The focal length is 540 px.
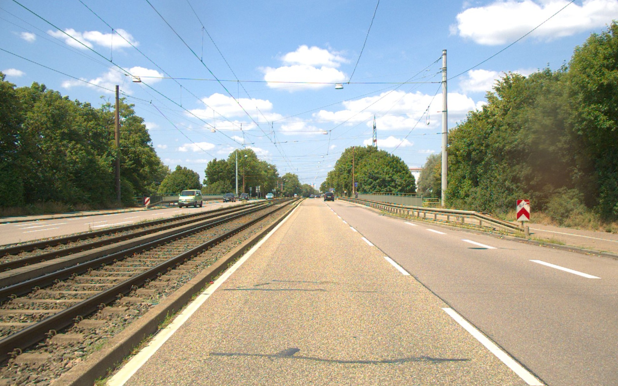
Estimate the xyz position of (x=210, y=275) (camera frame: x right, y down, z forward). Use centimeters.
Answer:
(-165, 132, 907)

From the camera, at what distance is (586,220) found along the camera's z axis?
2180 cm

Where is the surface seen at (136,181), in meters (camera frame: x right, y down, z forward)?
(-22.39, -1.44, 70.78)

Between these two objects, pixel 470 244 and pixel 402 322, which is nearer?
pixel 402 322

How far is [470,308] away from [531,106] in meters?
22.4

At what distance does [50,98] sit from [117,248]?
37.4 m

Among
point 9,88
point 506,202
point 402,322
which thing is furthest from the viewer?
point 9,88

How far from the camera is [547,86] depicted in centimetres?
2718

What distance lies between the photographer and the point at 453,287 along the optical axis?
8.74 metres

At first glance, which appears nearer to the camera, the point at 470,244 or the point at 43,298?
the point at 43,298

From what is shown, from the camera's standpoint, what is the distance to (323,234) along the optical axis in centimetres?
1959

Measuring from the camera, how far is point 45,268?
9.97 m

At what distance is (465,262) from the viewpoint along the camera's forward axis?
12.1m

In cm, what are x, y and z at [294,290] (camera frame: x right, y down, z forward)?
(-23, 144, 836)

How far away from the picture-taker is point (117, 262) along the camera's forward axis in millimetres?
11567

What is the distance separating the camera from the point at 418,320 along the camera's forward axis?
6.46 m

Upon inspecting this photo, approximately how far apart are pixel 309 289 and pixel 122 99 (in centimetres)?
5867

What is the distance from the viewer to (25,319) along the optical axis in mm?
6462

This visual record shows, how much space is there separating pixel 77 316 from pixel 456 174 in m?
35.4

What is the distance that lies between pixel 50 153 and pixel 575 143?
4287cm

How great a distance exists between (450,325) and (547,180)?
22.9 meters

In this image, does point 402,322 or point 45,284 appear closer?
point 402,322

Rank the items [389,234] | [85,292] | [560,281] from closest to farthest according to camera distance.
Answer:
[85,292], [560,281], [389,234]
